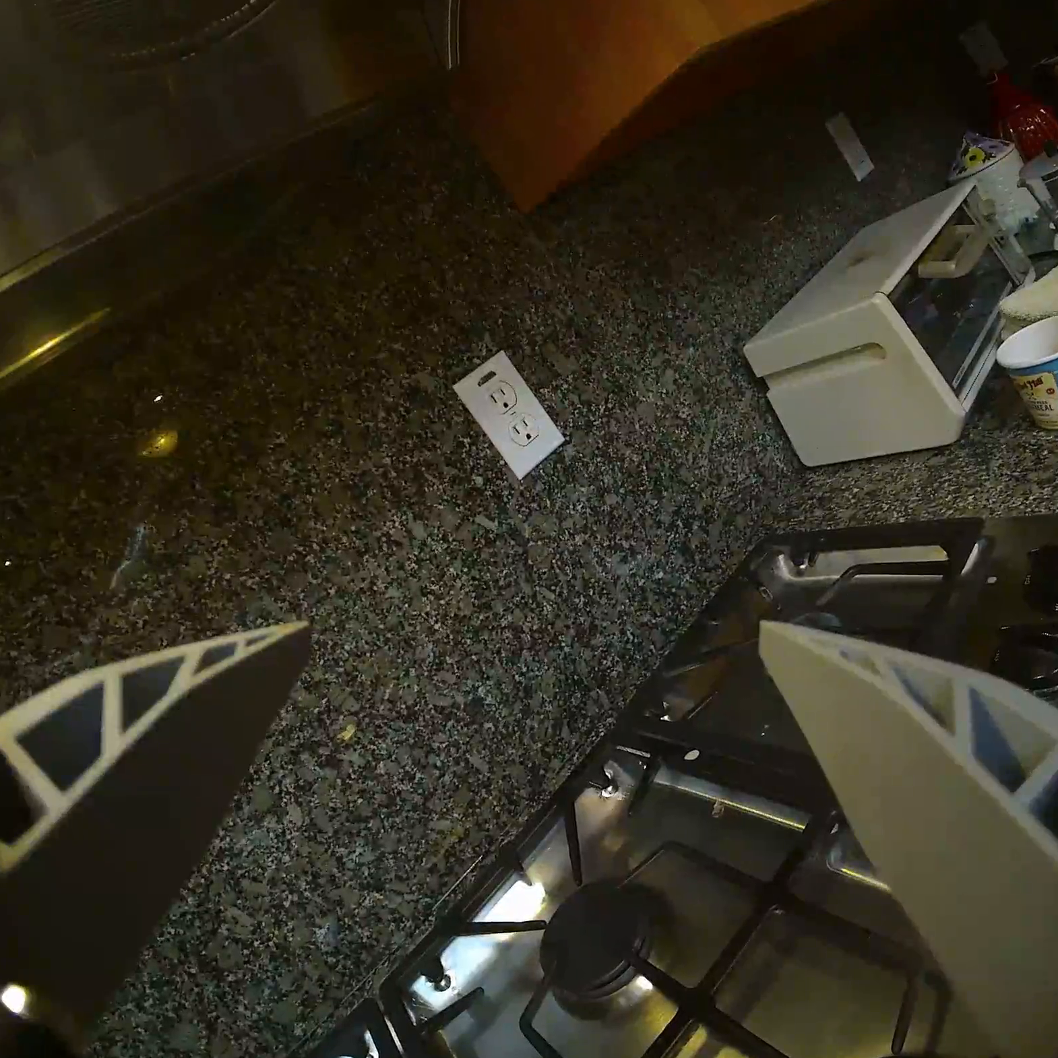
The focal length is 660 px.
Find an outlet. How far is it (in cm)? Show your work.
Pixel: (495, 395)
Edges: (477, 367), (542, 459)
Size in pixels = √((542 - 477)² + (459 - 367)²) = 113 px
Physical size ≈ 11.2 cm
Distance from the camera = focal length × physical size / size in pixels = 660 × 11.2 / 113 = 65.4 cm
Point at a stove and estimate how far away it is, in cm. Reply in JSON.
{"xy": [687, 951], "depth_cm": 36.2}
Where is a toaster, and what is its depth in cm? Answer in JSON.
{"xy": [873, 362], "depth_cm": 67.9}
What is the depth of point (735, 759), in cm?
46.3
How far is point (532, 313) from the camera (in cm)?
68.0
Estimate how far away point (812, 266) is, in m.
0.92
